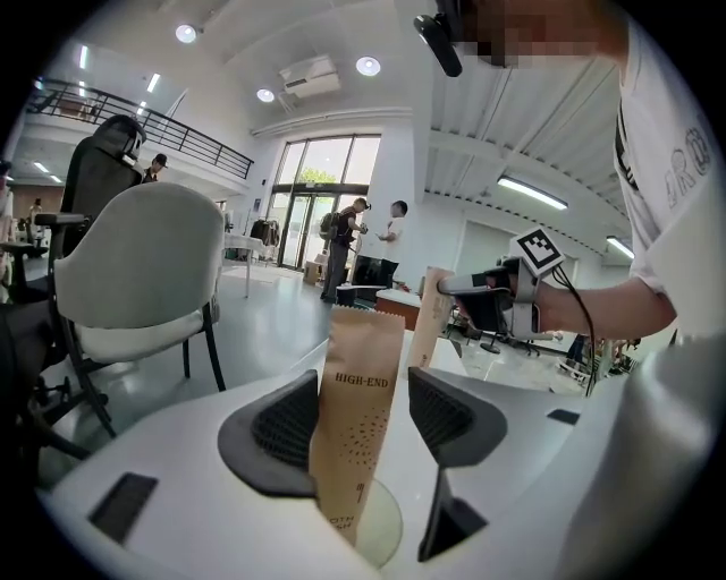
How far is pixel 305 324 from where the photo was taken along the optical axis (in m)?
1.672

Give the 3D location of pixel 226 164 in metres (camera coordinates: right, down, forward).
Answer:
(-4.442, -4.022, 3.916)

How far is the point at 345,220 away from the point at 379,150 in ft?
9.386

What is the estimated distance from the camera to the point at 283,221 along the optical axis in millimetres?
4860

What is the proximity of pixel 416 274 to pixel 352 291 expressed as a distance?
11.899 ft

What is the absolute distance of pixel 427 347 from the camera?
27.6cm

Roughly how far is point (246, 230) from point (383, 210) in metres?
4.348

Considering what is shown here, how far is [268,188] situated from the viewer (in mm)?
4691

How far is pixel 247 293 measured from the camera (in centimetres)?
192.3

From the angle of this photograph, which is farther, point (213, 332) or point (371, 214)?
point (371, 214)

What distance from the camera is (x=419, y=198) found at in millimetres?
3404

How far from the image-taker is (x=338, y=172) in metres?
4.309

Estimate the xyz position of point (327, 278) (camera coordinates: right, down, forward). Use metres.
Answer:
(-0.562, -0.162, 2.612)

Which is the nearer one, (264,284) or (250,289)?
(250,289)

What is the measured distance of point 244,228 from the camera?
15.544 ft

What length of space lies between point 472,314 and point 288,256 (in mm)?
5365

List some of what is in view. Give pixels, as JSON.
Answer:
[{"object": "brown paper bag", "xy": [354, 398]}]

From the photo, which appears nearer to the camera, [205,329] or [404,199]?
[205,329]
